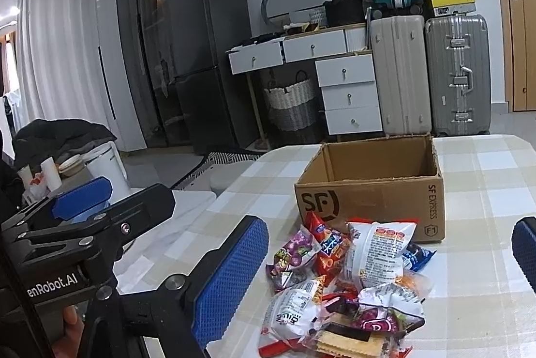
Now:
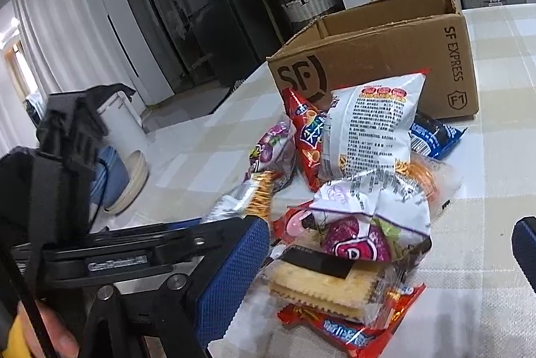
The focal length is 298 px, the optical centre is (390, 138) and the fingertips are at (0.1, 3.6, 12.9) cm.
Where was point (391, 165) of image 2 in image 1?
[392, 278]
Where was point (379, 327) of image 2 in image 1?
out of view
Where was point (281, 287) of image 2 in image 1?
[327, 345]
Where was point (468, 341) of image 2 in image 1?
out of view
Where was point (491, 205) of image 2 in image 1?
[451, 301]
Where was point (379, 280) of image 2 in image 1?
[387, 343]
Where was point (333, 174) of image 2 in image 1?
[352, 279]
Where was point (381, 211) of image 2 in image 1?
[394, 305]
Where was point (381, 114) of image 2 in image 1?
[389, 247]
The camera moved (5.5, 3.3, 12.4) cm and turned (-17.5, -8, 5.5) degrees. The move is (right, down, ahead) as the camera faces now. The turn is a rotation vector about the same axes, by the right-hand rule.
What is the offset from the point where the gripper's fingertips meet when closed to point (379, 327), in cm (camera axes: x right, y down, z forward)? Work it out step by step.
In image 1: out of view, so can't triangulate
Depth: about 14.4 cm
Right of the camera: about -0.6 cm
Down from the camera: about 10.7 cm
From the fingertips = (right, down, depth) - fingertips = (-0.6, 10.7, 14.4) - (0.1, 3.6, 12.9) = (-0.7, 7.1, 1.5) cm
Between the fingers? no
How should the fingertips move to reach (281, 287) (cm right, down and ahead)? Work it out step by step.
In image 1: (327, 345)
Lens distortion: large, but it mostly cancels out here
Without the rotation = (327, 345) rotated by (17.5, 8, -5.5) degrees = (388, 231)
Disparity in x = 388 - 281 = 107 px
Pixels from centre = 388 - 390 = -2 px
Depth = (focal length * move right - pixels from centre * move ahead) / disparity = (298 * 5.5 - (-2) * 12.4) / 107 = (1639 - (-24.8)) / 107 = 1663.8 / 107 = 15.5 cm
Right of the camera: about -6.6 cm
Down from the camera: about 9.0 cm
From the fingertips = (right, down, depth) - fingertips = (-6.6, 9.0, 15.5) - (0.1, 3.6, 12.9) = (-6.7, 5.4, 2.6) cm
Between the fingers? no
